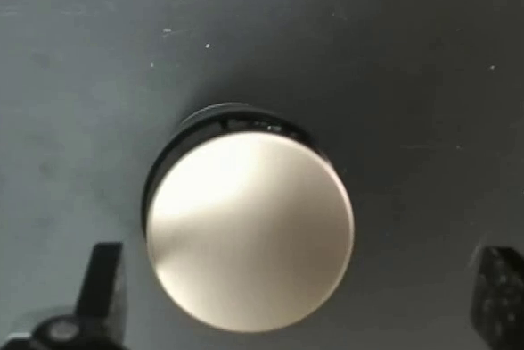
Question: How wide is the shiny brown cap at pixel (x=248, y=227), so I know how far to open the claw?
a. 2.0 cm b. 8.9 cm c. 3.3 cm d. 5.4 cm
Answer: d

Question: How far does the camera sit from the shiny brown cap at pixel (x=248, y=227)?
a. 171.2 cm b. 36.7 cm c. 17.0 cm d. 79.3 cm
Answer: c

